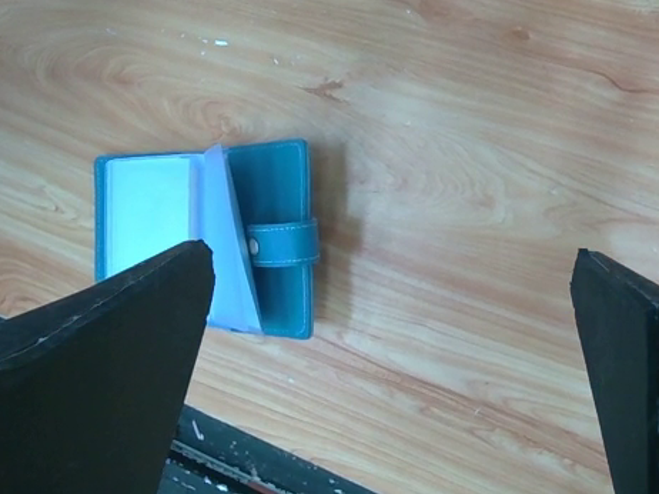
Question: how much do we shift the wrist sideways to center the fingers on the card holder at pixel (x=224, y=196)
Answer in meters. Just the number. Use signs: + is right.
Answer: -0.088

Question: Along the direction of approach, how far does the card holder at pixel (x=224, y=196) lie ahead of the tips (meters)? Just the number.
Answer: 0.108

